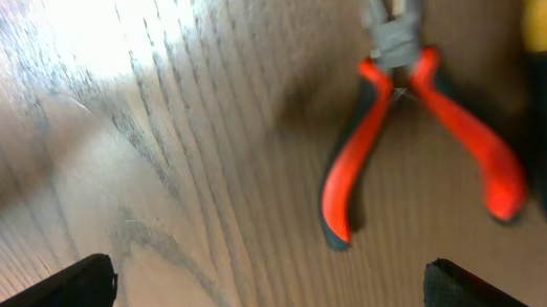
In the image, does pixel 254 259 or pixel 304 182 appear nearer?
pixel 304 182

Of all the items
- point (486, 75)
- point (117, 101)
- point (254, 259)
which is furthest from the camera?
point (254, 259)

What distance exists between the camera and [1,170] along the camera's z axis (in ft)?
0.542

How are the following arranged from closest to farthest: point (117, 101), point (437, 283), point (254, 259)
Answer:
point (437, 283) → point (117, 101) → point (254, 259)

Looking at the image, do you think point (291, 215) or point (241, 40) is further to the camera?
point (291, 215)

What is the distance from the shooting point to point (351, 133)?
12.6 cm

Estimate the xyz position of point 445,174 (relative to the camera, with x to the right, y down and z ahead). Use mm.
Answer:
(71, 9, 140)

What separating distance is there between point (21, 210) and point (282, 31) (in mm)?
163

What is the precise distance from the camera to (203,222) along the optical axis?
0.166 metres

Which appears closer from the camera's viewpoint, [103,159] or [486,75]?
[486,75]

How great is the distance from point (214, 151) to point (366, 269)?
95 millimetres

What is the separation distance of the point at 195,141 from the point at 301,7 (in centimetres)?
6.9

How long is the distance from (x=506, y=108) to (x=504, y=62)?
1.8 centimetres

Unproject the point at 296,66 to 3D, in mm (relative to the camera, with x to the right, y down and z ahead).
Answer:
(8, -32, 127)

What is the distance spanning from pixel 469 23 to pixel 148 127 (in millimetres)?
128

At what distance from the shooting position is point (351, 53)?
0.123 metres

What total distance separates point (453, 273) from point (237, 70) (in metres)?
0.096

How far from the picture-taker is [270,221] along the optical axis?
0.161m

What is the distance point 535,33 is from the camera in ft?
0.346

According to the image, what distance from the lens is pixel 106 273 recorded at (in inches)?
3.62

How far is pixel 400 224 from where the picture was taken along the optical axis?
0.154 meters

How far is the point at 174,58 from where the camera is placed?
130 mm

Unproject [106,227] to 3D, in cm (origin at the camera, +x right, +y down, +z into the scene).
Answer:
(-8.7, 3.9, 17.5)
